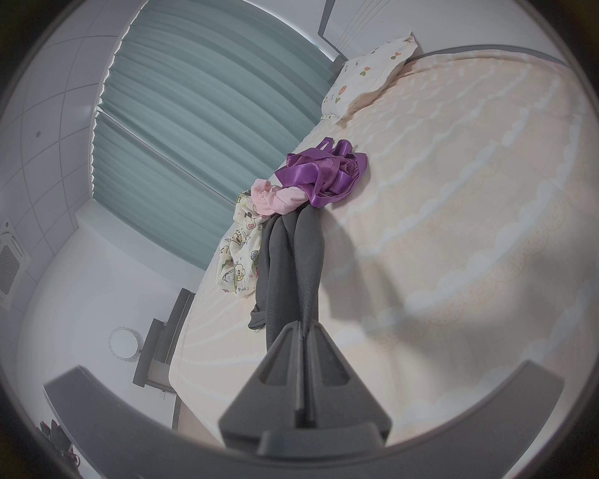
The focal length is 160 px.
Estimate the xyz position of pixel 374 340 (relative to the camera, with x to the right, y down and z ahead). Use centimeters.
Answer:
(6.3, 8.4, 11.4)

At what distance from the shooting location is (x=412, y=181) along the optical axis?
16.4 cm

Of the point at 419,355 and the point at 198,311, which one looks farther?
the point at 198,311

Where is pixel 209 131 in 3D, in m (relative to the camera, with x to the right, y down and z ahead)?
(-0.856, -1.031, 1.238)

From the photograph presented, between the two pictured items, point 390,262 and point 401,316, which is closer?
point 401,316

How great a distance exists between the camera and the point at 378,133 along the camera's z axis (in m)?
0.276

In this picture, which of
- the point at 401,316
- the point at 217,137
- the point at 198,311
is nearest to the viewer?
the point at 401,316

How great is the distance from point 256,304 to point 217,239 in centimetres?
220.2

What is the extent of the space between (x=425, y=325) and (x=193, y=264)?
3187 mm

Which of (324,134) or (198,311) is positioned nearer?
(324,134)

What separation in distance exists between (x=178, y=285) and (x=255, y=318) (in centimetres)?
279.3

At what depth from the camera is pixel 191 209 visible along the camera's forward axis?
1831 millimetres

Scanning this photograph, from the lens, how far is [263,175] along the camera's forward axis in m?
1.580

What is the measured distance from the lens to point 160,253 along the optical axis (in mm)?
2199

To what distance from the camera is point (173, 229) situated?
2.038m

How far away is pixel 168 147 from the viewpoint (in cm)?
127.3

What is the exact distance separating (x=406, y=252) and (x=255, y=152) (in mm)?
1630

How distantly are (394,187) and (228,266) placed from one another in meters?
0.340

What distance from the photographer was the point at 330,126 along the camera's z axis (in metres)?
0.624

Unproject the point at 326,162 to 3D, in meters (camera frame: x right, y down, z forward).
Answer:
(0.048, -0.134, 0.260)

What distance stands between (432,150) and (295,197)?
0.731ft

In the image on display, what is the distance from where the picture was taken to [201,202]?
176.8 centimetres

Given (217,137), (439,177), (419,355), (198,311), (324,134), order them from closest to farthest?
(419,355) → (439,177) → (324,134) → (198,311) → (217,137)
